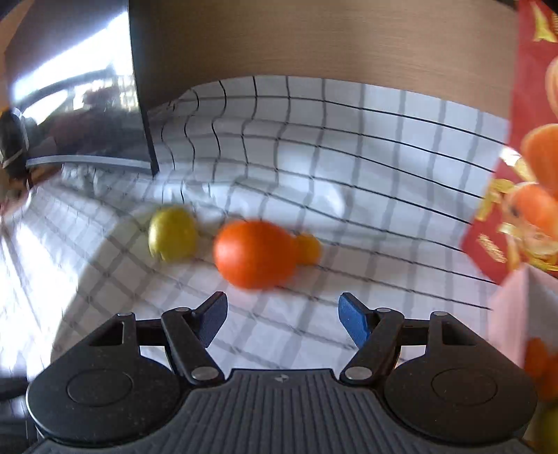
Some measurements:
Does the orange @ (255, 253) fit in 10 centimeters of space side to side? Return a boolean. True
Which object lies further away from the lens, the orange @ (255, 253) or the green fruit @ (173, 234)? the green fruit
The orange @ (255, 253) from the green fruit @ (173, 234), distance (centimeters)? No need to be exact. About 11 centimeters.
